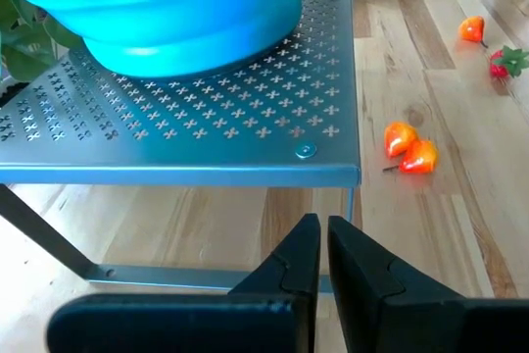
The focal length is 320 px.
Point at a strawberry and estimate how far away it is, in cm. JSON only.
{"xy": [508, 60], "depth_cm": 38.0}
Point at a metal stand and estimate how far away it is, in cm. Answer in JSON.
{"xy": [197, 278], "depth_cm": 25.2}
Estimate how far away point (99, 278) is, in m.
0.258
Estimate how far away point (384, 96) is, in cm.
38.8
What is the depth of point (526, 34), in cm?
45.6
